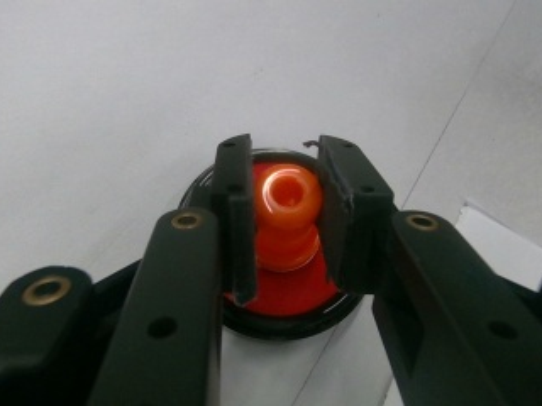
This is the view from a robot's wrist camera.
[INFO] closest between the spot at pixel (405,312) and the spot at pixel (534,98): the spot at pixel (405,312)
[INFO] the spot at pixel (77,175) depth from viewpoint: 5.4 inches
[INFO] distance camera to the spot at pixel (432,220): 2.9 inches
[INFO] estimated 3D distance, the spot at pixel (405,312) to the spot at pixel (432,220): 0.7 inches
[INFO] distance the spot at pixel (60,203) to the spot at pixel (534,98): 8.8 inches
